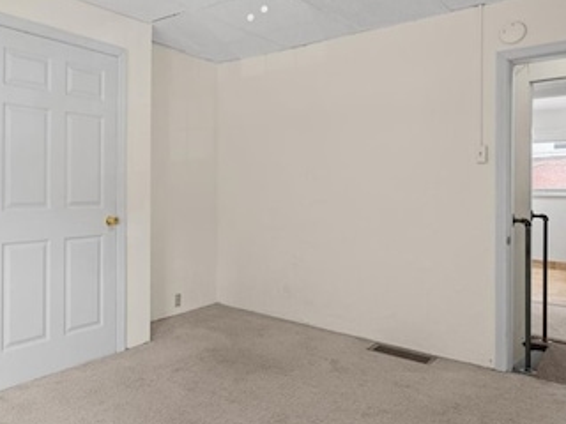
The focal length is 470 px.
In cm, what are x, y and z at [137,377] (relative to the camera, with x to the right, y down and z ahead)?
(-95, 106, 301)

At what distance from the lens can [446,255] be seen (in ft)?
12.6

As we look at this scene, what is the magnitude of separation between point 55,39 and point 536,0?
10.3 feet

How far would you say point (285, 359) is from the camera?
3549mm

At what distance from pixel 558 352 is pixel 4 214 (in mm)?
4197

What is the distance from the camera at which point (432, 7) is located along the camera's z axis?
357cm

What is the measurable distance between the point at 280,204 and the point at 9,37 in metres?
2.73

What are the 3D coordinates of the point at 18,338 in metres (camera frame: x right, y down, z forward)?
(-1.64, 0.80, 2.72)

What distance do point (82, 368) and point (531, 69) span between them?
4442 mm

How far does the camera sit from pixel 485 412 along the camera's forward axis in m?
3.00

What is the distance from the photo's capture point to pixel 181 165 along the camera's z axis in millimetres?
4429

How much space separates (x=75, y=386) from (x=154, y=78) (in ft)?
8.59

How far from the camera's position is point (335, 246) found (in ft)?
14.0

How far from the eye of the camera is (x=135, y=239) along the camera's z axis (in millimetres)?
3497

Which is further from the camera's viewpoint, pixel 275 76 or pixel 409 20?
pixel 275 76

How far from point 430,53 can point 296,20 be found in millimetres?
1011

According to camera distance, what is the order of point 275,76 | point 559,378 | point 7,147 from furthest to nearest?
point 275,76 > point 559,378 > point 7,147

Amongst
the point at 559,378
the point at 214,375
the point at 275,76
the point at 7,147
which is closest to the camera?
the point at 7,147

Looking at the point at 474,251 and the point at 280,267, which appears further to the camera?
the point at 280,267

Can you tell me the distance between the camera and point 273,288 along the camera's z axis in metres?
4.60

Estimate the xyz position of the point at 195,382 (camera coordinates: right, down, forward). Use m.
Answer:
(-0.57, 1.06, 3.01)

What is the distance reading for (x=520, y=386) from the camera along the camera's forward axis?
3443mm

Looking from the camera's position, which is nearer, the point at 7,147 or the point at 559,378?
the point at 7,147
